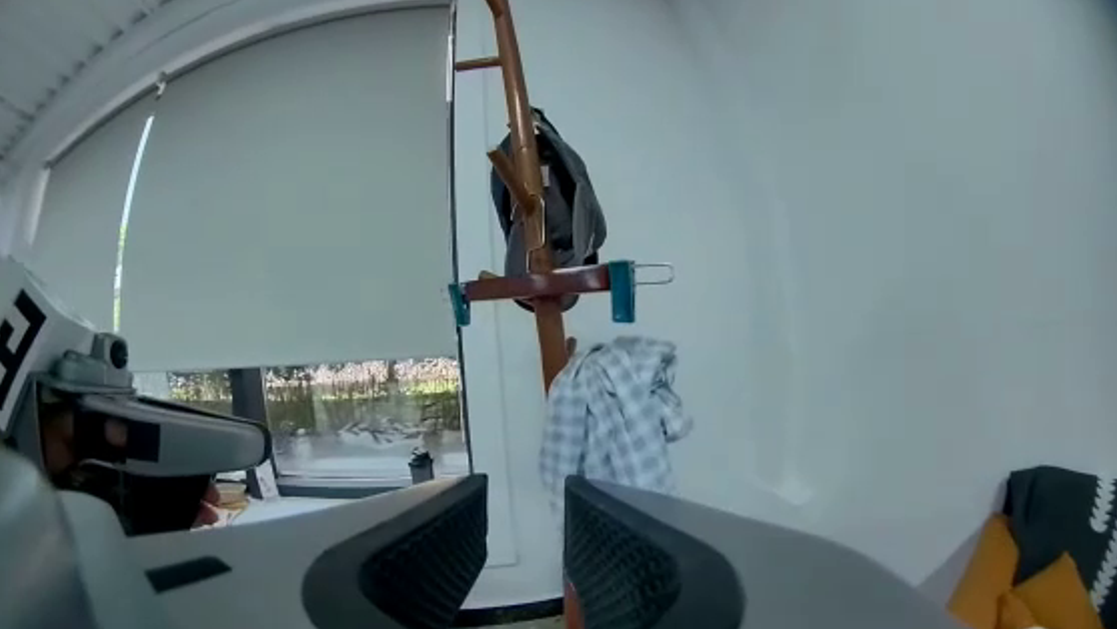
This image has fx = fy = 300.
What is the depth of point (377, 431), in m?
1.127
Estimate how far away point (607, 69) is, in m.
0.874
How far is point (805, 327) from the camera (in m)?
0.743
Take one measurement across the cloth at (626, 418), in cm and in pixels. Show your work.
Real size ≈ 15.1 cm
Opposite edges: (543, 437), (682, 406)
Apparent size = √((682 - 543)² + (437 - 406)²) = 142 px
